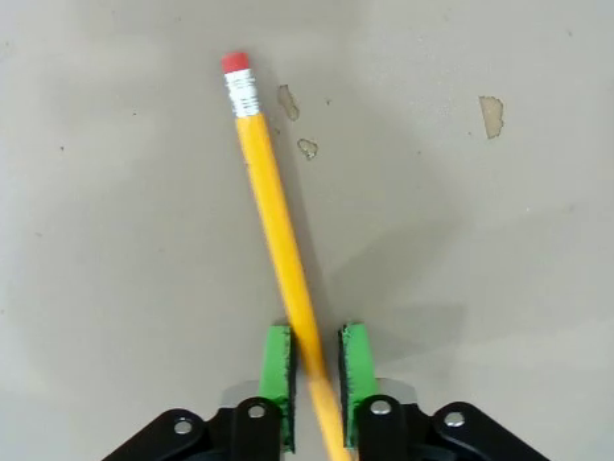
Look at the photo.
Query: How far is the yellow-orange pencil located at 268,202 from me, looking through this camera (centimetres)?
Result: 13.3 centimeters
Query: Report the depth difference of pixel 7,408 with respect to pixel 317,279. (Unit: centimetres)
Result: 3.1 centimeters
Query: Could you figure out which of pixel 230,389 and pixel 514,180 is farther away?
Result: Pixel 230,389
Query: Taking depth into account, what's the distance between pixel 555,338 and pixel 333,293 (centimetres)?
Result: 8.6 centimeters
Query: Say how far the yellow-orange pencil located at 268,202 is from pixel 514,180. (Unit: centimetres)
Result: 7.4 centimeters
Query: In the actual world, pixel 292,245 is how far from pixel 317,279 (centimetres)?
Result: 1.7 centimeters
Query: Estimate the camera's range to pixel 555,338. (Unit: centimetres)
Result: 15.8 centimeters
